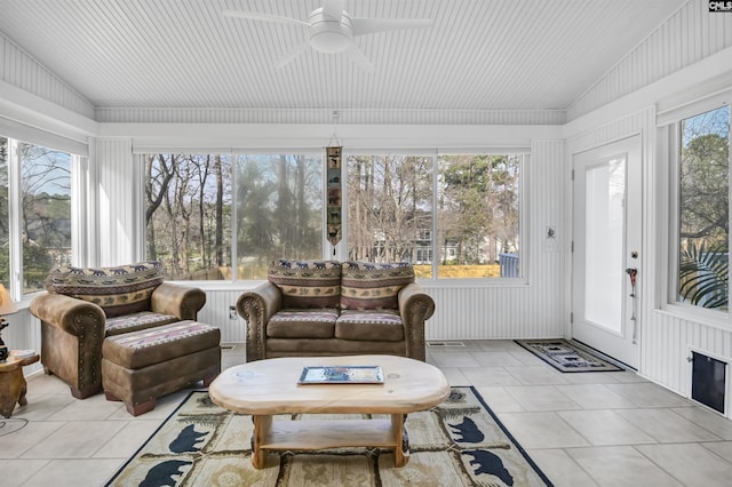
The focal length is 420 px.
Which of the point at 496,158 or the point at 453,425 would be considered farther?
the point at 496,158

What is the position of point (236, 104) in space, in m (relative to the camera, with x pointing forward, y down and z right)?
(4.63, -1.54, -1.44)

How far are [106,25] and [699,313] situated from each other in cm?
510

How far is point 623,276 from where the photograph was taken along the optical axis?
3980 millimetres

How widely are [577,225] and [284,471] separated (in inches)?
158

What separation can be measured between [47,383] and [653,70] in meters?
5.70

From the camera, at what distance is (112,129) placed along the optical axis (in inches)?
182

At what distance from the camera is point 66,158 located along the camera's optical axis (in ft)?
14.2

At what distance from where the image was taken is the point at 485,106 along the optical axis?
474 cm

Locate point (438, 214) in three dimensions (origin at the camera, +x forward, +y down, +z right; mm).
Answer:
(4855, -339, 844)

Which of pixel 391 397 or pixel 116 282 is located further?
pixel 116 282

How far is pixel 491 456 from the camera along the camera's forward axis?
2320 millimetres

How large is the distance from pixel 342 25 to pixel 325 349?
2437mm

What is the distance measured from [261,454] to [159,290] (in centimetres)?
230

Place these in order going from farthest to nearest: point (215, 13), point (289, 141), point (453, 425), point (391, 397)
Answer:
point (289, 141), point (215, 13), point (453, 425), point (391, 397)

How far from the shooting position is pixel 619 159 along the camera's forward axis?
4.01m

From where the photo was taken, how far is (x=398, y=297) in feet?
13.1

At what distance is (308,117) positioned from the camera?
15.6ft

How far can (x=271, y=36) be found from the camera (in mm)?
3557

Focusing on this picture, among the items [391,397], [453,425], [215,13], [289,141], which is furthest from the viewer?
[289,141]

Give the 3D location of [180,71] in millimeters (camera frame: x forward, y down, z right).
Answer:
(3988, -1643, -1774)

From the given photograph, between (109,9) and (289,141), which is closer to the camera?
(109,9)

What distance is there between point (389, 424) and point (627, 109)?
11.4 ft
